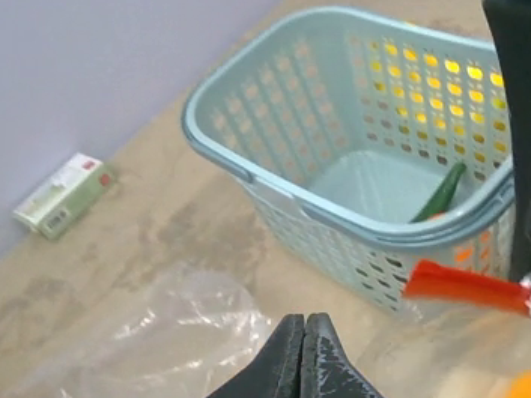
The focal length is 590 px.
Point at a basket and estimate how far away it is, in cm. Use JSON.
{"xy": [339, 117], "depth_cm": 61.8}
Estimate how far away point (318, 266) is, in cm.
54.5
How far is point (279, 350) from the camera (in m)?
0.114
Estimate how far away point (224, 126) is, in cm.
52.3
